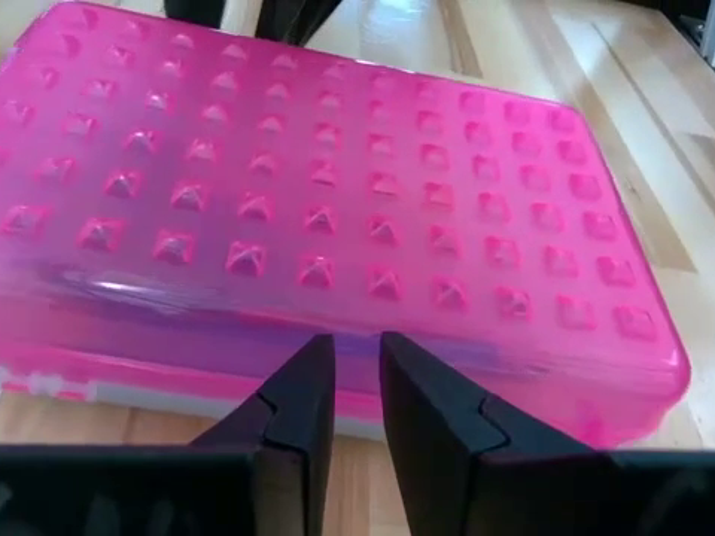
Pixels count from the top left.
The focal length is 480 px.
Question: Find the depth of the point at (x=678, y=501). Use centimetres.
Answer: 3.8 centimetres

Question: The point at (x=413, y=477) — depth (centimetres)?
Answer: 8.1 centimetres

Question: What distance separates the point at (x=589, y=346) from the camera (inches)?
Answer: 4.8 inches

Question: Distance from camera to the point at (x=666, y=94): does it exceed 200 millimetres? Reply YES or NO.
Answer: YES

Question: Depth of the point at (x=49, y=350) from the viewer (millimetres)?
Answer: 107 millimetres

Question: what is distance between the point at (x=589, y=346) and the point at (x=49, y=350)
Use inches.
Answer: 5.1 inches

